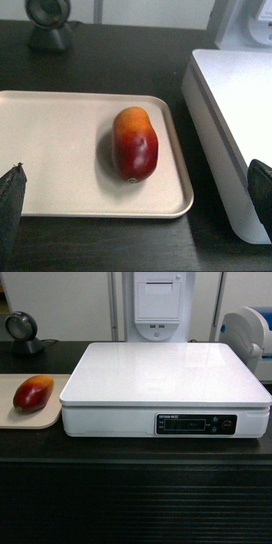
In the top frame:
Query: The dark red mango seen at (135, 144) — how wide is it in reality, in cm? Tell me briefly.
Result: I'd estimate 5.6 cm.
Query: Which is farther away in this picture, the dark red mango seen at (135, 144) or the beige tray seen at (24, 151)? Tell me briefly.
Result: The beige tray, it's more distant.
